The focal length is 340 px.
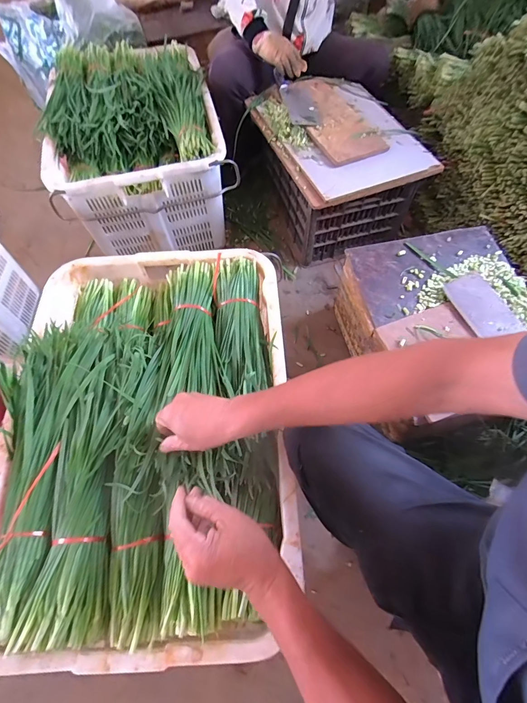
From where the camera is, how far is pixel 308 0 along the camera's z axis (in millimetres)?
981

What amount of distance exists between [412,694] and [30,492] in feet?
2.54

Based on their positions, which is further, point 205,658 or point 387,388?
point 205,658

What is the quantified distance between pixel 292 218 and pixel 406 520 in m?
0.94

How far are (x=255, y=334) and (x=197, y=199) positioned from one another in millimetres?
522

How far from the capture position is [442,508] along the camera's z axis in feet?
1.48

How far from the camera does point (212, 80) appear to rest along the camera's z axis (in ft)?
3.21

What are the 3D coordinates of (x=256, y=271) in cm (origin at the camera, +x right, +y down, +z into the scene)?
(-1.5, -16.7, 71.0)

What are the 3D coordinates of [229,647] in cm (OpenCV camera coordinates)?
(-4.3, 36.9, 42.6)

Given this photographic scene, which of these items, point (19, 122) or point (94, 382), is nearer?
point (94, 382)

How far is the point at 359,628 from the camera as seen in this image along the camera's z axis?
0.70m

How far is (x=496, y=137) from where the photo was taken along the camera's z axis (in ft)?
2.86

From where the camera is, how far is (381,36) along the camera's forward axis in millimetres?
1251

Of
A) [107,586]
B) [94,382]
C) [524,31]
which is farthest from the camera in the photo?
[524,31]

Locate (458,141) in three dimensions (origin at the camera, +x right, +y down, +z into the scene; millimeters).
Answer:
(552, -593, 967)

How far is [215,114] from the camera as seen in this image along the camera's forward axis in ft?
2.98

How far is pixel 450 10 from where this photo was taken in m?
1.23

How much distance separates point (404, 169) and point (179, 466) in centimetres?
91.3

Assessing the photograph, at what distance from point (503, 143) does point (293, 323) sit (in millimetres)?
699

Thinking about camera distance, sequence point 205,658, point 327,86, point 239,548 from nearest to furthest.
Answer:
point 239,548 → point 205,658 → point 327,86

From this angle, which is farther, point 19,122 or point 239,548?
point 19,122

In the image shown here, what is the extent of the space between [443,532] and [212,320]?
0.49 metres

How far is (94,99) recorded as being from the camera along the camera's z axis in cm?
90.0
